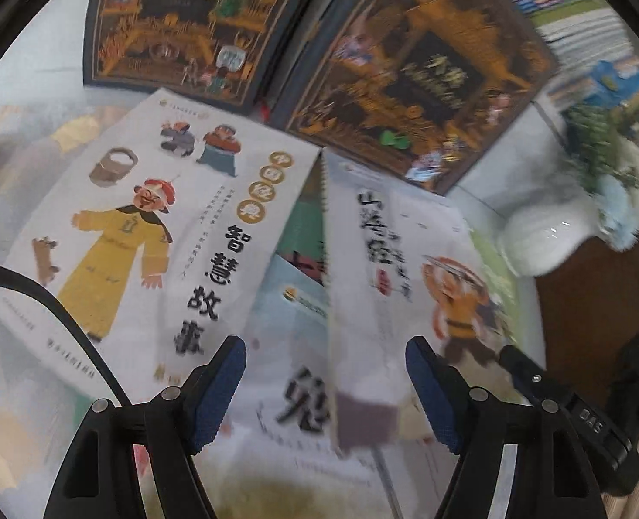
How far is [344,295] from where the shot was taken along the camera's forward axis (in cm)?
15.6

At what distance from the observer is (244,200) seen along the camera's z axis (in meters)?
0.164

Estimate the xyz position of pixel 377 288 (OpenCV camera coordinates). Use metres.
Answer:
(0.037, 0.019, 0.169)

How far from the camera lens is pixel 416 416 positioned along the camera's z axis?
13.2 centimetres

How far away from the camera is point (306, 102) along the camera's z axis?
0.190 metres

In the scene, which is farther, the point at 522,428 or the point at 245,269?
the point at 245,269

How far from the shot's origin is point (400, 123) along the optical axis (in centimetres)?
20.4

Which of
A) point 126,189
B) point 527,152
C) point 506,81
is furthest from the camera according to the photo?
point 527,152

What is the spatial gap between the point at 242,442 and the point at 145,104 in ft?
0.848

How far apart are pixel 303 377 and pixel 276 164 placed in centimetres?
14.6

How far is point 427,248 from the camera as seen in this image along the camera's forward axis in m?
0.211

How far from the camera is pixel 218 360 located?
0.088 meters

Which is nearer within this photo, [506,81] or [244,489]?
[244,489]

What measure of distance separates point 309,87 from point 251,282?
155 millimetres

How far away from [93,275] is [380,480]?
20.5 cm

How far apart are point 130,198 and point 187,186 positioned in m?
0.039

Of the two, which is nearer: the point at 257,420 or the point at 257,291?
the point at 257,420

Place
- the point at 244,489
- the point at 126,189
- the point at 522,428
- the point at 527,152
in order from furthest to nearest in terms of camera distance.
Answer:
the point at 527,152 > the point at 126,189 > the point at 244,489 > the point at 522,428

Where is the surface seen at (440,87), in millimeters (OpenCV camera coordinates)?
(99, -144, 173)

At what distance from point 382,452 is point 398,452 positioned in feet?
0.040

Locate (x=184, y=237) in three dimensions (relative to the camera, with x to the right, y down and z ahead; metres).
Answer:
(-0.076, -0.013, 0.138)

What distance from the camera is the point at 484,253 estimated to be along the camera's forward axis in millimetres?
283

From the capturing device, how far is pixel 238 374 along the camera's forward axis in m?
0.097
